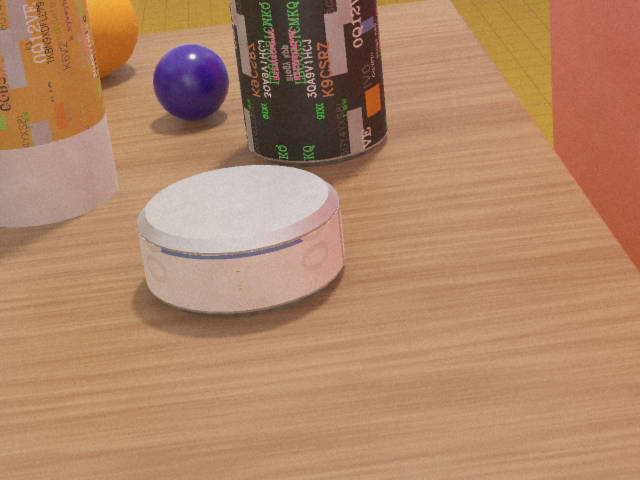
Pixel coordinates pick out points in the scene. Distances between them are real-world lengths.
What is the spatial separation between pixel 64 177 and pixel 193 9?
299.8 centimetres

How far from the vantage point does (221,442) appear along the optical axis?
1.526 ft

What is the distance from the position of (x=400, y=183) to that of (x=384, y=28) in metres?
0.269

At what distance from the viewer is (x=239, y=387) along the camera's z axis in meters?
0.497

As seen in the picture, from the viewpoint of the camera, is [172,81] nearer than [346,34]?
No

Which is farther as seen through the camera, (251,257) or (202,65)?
(202,65)

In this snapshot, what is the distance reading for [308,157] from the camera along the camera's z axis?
682mm

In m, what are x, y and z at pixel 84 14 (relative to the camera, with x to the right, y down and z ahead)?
(-0.112, -0.107, 0.645)

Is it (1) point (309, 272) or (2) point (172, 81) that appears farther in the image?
(2) point (172, 81)

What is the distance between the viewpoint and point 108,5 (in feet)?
2.727

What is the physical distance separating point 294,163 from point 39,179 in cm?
12.7

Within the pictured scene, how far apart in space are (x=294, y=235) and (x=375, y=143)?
0.169m

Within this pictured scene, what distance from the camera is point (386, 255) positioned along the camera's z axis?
58.6 cm

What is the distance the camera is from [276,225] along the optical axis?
540mm

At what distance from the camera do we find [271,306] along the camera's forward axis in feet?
1.782

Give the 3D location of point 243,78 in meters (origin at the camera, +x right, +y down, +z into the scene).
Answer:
(-0.039, -0.082, 0.687)

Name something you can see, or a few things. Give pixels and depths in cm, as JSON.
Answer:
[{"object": "ball", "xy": [191, 82], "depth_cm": 74.5}]

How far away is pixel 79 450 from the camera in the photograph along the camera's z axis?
469mm
